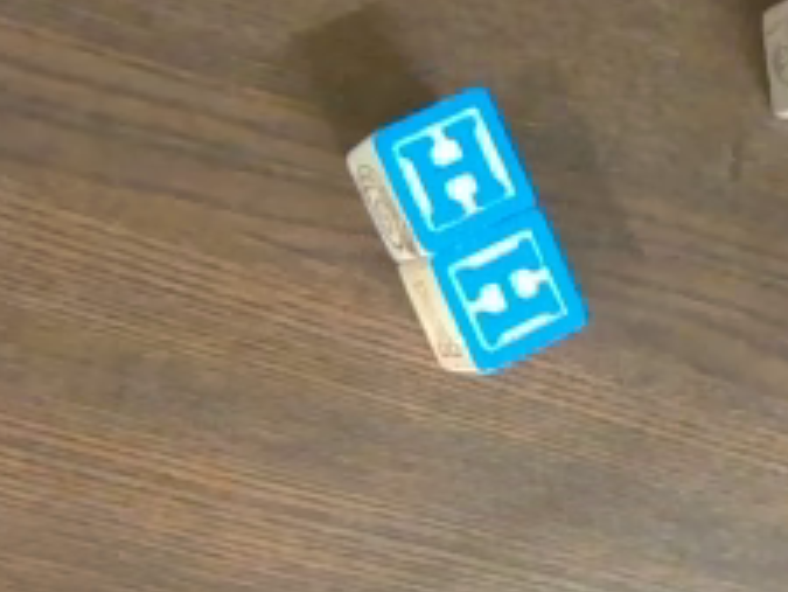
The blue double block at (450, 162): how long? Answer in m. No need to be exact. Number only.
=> 0.06
